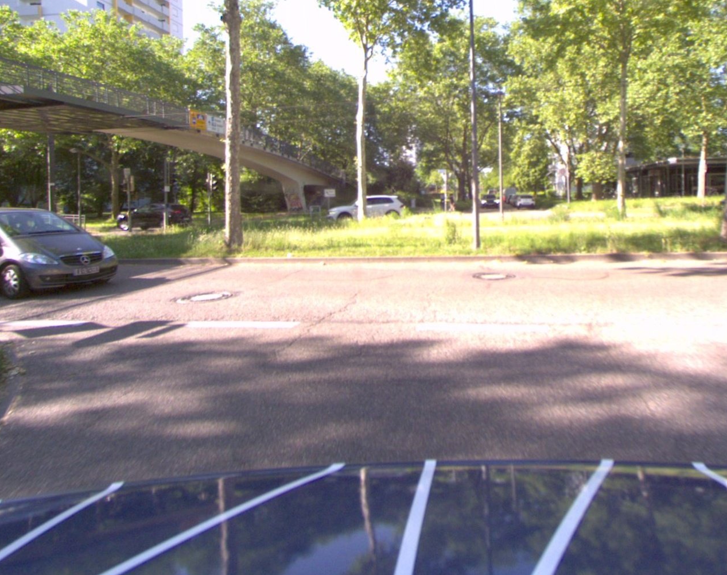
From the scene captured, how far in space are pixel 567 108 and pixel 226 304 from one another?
3826cm

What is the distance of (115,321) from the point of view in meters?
8.37

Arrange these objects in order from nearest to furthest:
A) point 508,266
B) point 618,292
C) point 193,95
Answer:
point 618,292 < point 508,266 < point 193,95

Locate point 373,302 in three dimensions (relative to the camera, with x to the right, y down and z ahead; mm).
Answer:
(226, 204, 8424)

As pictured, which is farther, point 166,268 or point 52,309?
point 166,268

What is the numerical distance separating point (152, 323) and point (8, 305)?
11.4 ft

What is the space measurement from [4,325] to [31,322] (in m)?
0.32

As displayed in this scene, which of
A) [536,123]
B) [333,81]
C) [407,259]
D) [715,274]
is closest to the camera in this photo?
[715,274]

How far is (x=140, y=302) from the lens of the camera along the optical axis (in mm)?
9781

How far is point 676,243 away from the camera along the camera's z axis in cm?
1126

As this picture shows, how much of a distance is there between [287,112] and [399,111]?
552 inches

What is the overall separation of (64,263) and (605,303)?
9237 millimetres

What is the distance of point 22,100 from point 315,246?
13.0 metres

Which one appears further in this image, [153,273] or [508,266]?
[153,273]

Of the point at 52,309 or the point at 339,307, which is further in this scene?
the point at 52,309

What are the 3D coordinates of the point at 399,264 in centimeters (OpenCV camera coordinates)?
(90, -54, 1187)

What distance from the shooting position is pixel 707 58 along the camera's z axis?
1115 inches

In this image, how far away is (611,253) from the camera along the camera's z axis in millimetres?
10770

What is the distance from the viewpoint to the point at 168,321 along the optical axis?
8.03m

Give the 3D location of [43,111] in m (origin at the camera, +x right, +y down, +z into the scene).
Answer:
(-11.28, -6.41, 19.67)

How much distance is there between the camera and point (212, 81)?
44.1 meters

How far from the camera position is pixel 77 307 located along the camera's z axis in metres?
9.69

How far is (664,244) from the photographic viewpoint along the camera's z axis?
11196 millimetres
